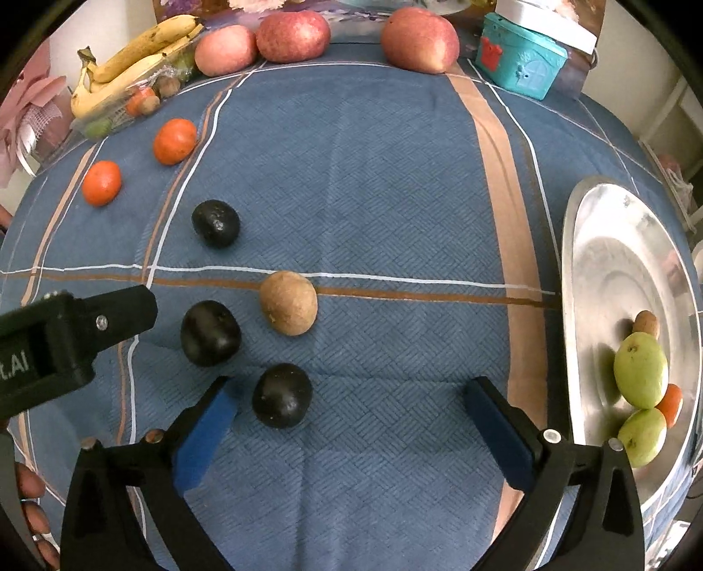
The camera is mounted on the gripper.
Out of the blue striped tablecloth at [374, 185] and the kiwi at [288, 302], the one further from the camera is the blue striped tablecloth.
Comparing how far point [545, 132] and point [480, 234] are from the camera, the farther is point [545, 132].
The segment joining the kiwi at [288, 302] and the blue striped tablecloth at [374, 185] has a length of 8 centimeters.
